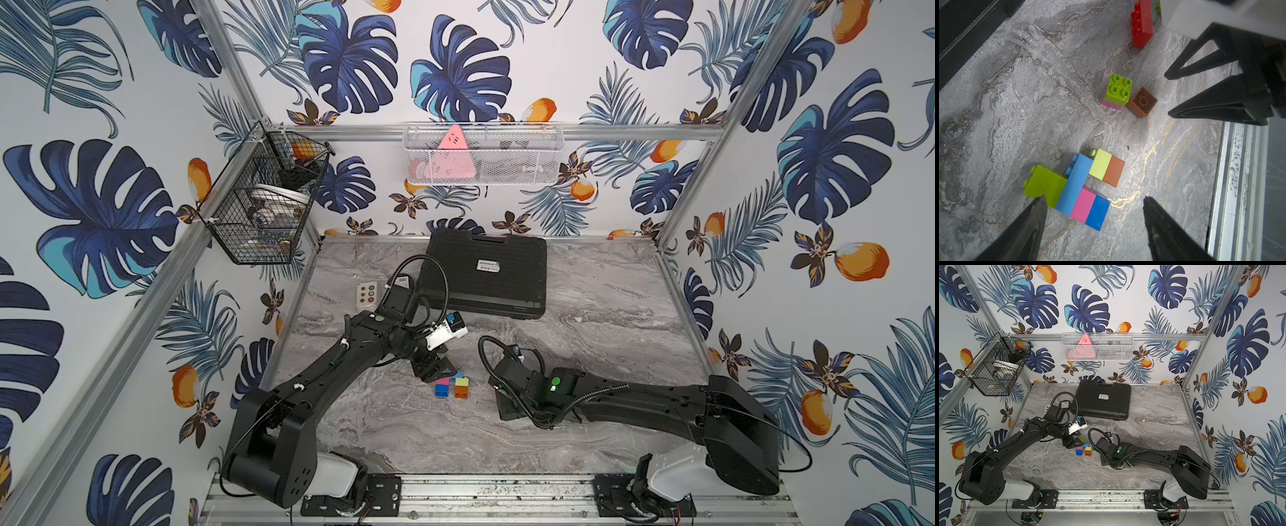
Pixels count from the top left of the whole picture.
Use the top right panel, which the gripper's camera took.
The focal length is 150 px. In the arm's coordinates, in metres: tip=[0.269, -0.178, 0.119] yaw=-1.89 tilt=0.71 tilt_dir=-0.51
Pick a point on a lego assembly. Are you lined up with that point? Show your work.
Lego assembly: at (1077, 188)
Where the gripper would land if lowered straight down: (1084, 185)
Error right in the image: about -0.009 m
Error up in the image: about -0.003 m
Image right, in the arm's axes = (cos(yaw), sin(yaw)) = (cos(-1.89), sin(-1.89)) = (-0.314, -0.949)
Image up, in the arm's axes = (-sin(yaw), cos(yaw)) = (0.949, -0.314)
Move = error right * image right + error up * image up = -0.009 * (-0.314, -0.949) + (-0.003) * (0.949, -0.314) = (0.000, 0.009) m
Goal = tip + move = (0.269, -0.178) + (0.000, 0.009) = (0.269, -0.169) m
Length of the move = sqrt(0.000^2 + 0.009^2) = 0.009 m
Lined up (within 0.02 m)? 0.009 < 0.02, so yes
